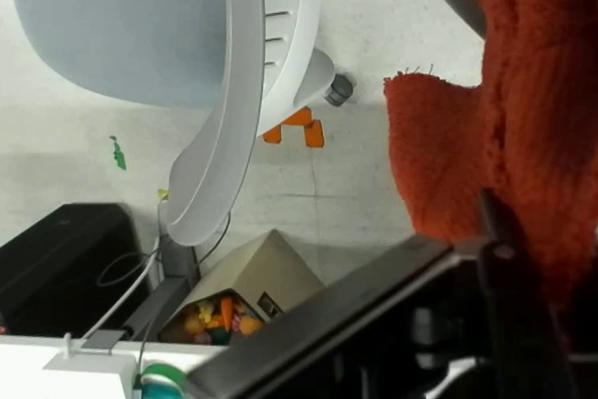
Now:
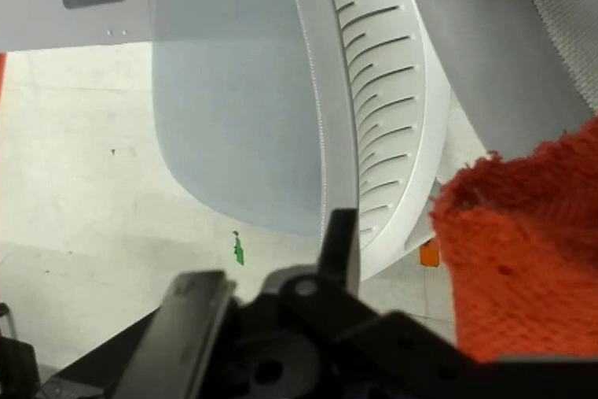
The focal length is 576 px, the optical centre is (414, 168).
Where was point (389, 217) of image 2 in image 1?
[277, 73]
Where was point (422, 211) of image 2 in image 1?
[308, 67]
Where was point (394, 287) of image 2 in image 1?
[282, 171]
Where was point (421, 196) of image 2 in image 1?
[305, 52]
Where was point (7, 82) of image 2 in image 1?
out of view
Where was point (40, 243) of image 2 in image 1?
out of view
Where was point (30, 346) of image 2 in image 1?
out of view
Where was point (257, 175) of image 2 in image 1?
[139, 53]
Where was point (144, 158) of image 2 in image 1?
out of view
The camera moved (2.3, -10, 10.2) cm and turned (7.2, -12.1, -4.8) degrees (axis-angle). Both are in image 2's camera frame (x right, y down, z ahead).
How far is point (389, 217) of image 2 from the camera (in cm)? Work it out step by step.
Match in image 1: (277, 73)
Lens distortion: small
Corrected for the turn = (277, 73) rotated by (-7.2, 12.1, 4.8) degrees = (407, 142)
Disparity in y = 142 − 217 = -75 px
Pixels from centre = 142 − 168 = -26 px
Depth = (focal length × move down − pixels from centre × move ahead) ÷ disparity = (576 × (-10) − (-26) × 10.2) ÷ (-75) = (-5760 − (-265.2)) ÷ (-75) = -5494.8 ÷ (-75) = 73.3 cm
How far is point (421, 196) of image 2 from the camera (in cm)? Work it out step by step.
Match in image 1: (305, 52)
Lens distortion: small
Corrected for the turn = (305, 52) rotated by (-7.2, 12.1, 4.8) degrees = (435, 124)
Disparity in y = 124 − 196 = -72 px
Pixels from centre = 124 − 168 = -44 px
Depth = (focal length × move down − pixels from centre × move ahead) ÷ disparity = (576 × (-10) − (-44) × 10.2) ÷ (-72) = (-5760 − (-448.8)) ÷ (-72) = -5311.2 ÷ (-72) = 73.8 cm
